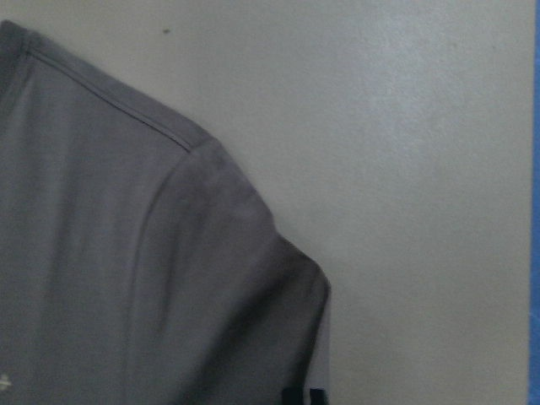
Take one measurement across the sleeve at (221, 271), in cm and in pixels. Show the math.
Actual size ≈ 10.1 cm
Opposite edges: (137, 270), (323, 273)
Size in the image = √((323 - 137)² + (273 - 270)²) = 186 px
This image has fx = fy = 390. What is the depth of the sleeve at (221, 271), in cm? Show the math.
Distance from the camera = focal length × actual size / size in the image = 390 × 10.1 / 186 = 21.2 cm
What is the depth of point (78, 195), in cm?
22.7
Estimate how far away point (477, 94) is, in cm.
21.5
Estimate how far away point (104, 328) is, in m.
0.209
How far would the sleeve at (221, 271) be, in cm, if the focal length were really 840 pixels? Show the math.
Distance from the camera = focal length × actual size / size in the image = 840 × 10.1 / 186 = 45.6 cm
